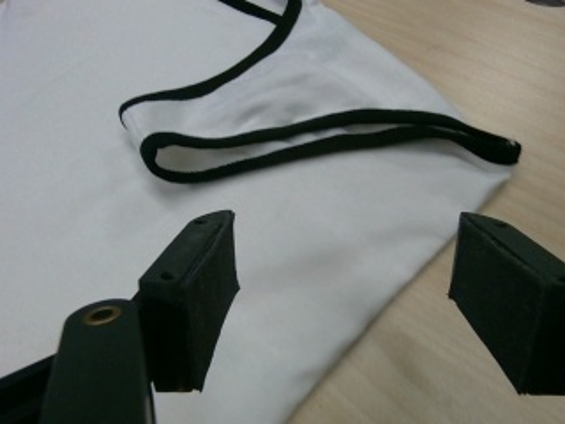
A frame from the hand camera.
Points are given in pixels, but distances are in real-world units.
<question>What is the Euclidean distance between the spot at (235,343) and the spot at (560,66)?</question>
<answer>237 mm</answer>
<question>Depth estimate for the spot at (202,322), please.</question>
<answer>77 mm</answer>
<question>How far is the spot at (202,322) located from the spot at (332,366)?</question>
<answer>84 mm</answer>
